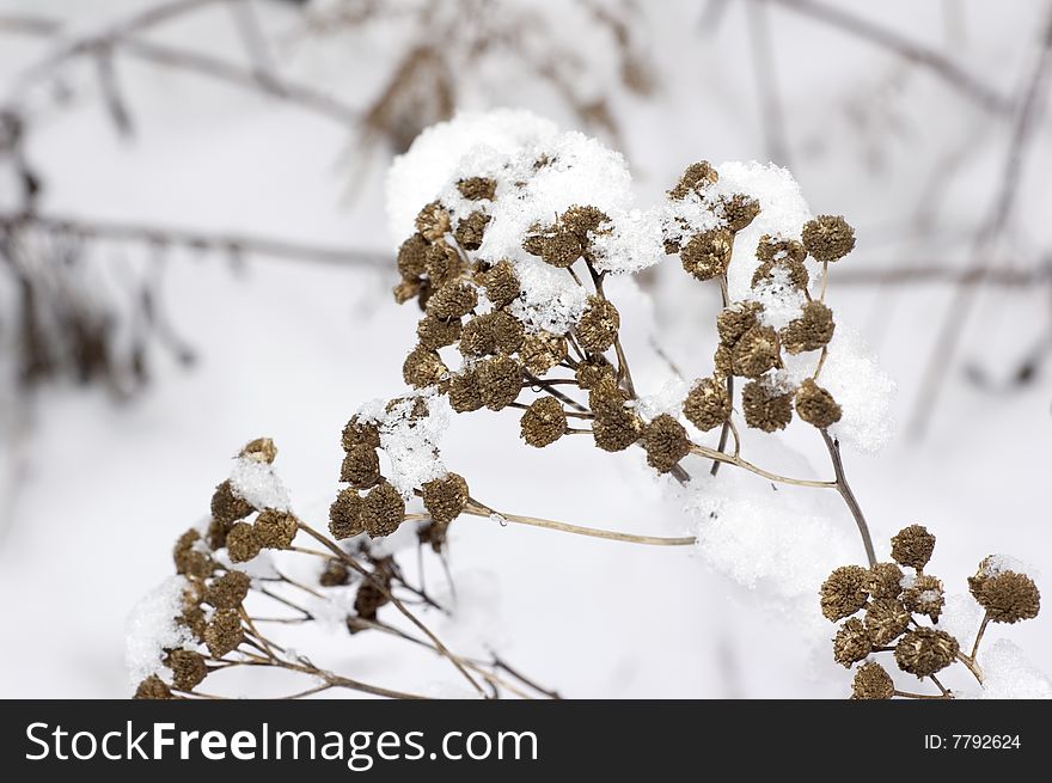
The width of the dried seed pod at x=1004, y=593 is 1 cm.
The camera sees the dried seed pod at x=1004, y=593 at a depth of 21 cm.
